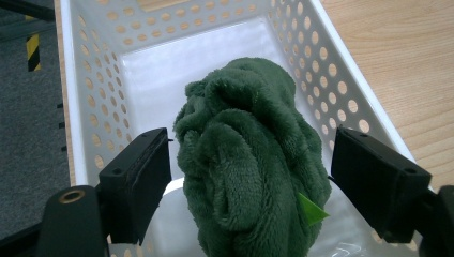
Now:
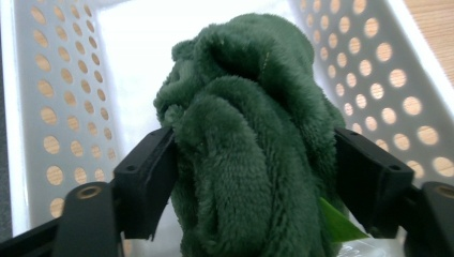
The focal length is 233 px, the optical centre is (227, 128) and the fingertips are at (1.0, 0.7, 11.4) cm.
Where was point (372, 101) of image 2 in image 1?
[339, 123]
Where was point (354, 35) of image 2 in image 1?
[323, 75]
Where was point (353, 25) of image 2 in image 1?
[321, 67]
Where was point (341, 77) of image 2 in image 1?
[317, 104]
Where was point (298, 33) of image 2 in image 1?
[282, 72]
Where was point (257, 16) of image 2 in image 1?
[249, 60]
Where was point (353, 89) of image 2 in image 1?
[326, 114]
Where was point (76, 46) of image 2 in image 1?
[109, 86]
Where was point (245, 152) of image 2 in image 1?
[245, 159]
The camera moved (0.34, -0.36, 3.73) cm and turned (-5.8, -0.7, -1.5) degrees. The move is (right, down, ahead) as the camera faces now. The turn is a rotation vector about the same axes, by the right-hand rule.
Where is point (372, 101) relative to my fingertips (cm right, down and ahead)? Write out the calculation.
Match in image 1: (339, 123)
Lens distortion: small
Without the rotation = (339, 123) rotated by (5.8, 0.7, 1.5) degrees = (344, 102)
Disparity in x = 344 − 372 = -28 px
Pixels from centre = 344 − 227 = 117 px
Depth = (focal length × move right − pixels from centre × move ahead) / disparity = (233 × 0.34 − 117 × 3.73) / (-28) = (79.22 − 436.41) / (-28) = -357.19 / (-28) = 12.8 cm
Right of the camera = (x − centre x) × depth / focal length = (372 − 227) × 12.8 / 233 = 8.0 cm
Down from the camera = (y − centre y) × depth / focal length = (101 − 128) × 12.8 / 233 = -1.5 cm
Offset = (right, down, depth) − fingertips = (8.0, -1.5, 12.8) − (1.0, 0.7, 11.4) = (7.0, -2.2, 1.4) cm
Between the fingers? no
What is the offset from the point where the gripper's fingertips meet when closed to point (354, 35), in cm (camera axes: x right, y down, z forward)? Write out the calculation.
Match in image 1: (323, 75)
Lens distortion: small
Without the rotation = (323, 75) rotated by (5.8, 0.7, 1.5) degrees = (331, 52)
Disparity in x = 331 − 354 = -23 px
Pixels from centre = 331 − 227 = 104 px
Depth = (focal length × move right − pixels from centre × move ahead) / disparity = (233 × 0.34 − 104 × 3.73) / (-23) = (79.22 − 387.92) / (-23) = -308.7 / (-23) = 13.4 cm
Right of the camera = (x − centre x) × depth / focal length = (354 − 227) × 13.4 / 233 = 7.3 cm
Down from the camera = (y − centre y) × depth / focal length = (35 − 128) × 13.4 / 233 = -5.3 cm
Offset = (right, down, depth) − fingertips = (7.3, -5.3, 13.4) − (1.0, 0.7, 11.4) = (6.3, -6.0, 2.0) cm
Between the fingers? no
